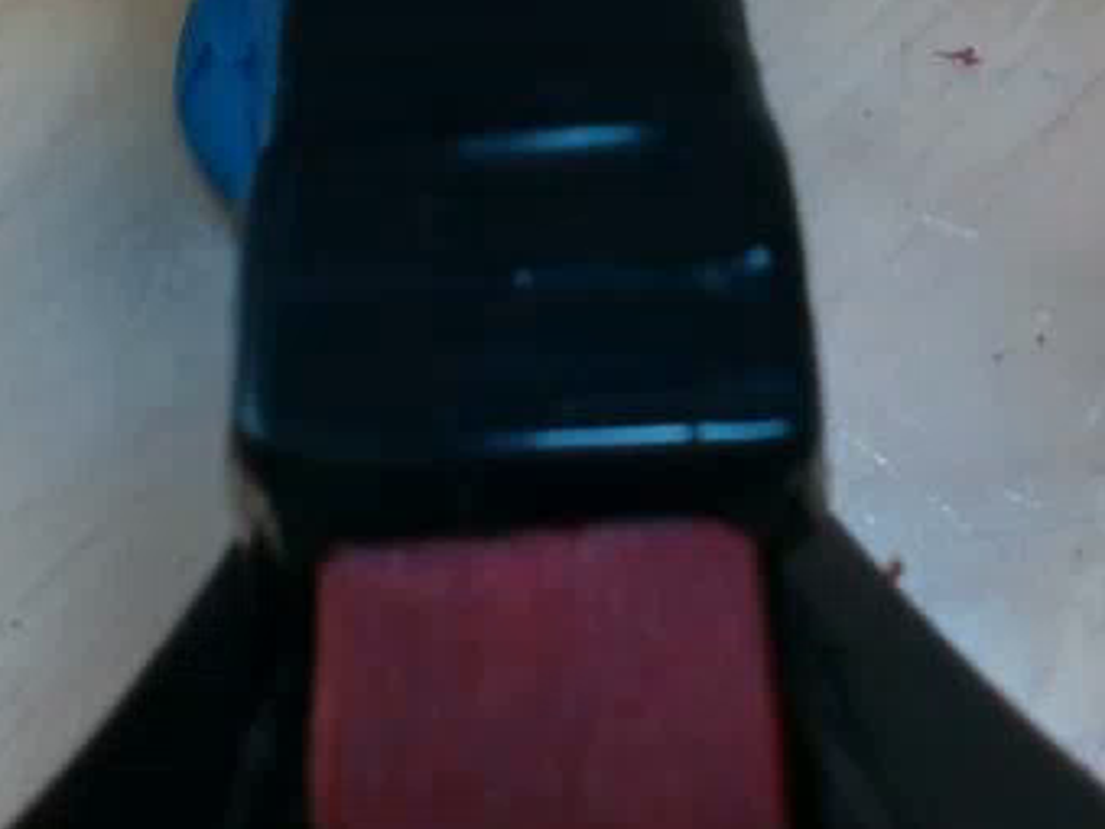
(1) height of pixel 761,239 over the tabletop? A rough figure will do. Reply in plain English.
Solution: Its height is 0.17 m.
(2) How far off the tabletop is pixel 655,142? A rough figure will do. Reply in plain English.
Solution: Its height is 0.17 m.
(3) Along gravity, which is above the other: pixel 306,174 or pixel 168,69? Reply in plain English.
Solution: It's pixel 306,174.
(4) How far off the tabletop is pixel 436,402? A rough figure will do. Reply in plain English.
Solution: It's 0.18 m up.
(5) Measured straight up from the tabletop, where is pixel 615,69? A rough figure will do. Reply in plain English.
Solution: Its height is 0.18 m.
